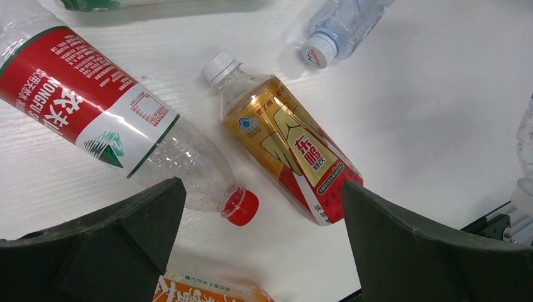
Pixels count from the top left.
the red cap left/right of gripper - left
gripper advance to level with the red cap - 3.1cm
